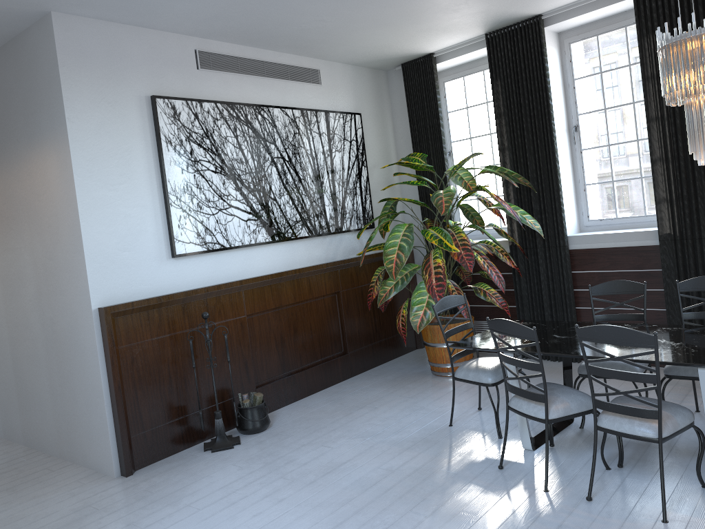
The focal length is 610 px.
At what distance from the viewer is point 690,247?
197 inches

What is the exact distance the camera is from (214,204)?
5132 mm

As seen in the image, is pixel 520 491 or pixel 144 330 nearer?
pixel 520 491

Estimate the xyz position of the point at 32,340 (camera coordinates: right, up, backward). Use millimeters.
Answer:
(-2622, -824, -5002)

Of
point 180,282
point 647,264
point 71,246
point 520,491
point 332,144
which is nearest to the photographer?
point 520,491

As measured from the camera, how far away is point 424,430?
4.53 m

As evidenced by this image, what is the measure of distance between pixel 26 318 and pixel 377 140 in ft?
13.1

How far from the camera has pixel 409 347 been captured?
713 cm

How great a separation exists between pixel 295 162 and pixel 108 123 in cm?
188

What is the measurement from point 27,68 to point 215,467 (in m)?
3.24

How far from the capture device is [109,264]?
4.43m

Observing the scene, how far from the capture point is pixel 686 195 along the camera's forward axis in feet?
16.3

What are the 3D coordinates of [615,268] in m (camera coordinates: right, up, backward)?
(2.39, -0.26, -5.55)

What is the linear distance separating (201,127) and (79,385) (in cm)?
223

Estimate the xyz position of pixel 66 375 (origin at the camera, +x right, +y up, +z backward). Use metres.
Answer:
(-2.19, -1.03, -4.67)

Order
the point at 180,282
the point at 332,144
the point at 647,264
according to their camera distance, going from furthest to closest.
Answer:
the point at 332,144, the point at 647,264, the point at 180,282

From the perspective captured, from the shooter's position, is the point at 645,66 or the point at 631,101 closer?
the point at 645,66

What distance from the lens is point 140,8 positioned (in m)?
4.38

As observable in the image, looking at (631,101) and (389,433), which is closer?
(389,433)

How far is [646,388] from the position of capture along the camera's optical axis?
297 cm

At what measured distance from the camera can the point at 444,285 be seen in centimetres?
509

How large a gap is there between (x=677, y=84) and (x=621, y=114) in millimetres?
2658

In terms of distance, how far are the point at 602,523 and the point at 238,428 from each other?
2.90m
